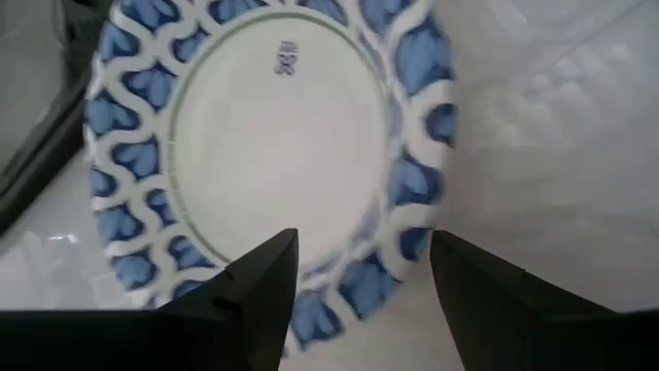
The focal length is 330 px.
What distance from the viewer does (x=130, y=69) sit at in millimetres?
169

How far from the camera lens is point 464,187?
127 mm

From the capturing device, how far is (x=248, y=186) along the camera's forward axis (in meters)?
0.17

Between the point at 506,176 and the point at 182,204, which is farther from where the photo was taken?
the point at 182,204

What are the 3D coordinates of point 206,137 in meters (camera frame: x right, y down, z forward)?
(-0.068, -0.026, 0.176)

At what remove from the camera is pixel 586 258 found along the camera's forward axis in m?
0.11

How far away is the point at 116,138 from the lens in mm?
163

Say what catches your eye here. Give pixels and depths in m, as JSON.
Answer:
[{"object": "blue-rimmed bowl", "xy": [270, 144], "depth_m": 0.162}]

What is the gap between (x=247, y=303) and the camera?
62 millimetres

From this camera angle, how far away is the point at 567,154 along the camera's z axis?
11.3cm

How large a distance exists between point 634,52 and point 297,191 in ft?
0.43

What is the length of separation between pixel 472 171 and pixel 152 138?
155 millimetres

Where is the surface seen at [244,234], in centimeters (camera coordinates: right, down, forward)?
(-4.4, 2.4, 16.3)

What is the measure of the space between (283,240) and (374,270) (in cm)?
2.9

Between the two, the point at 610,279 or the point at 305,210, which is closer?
the point at 610,279

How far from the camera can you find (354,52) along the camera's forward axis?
14.0cm

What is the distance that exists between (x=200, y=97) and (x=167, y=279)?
0.10 meters
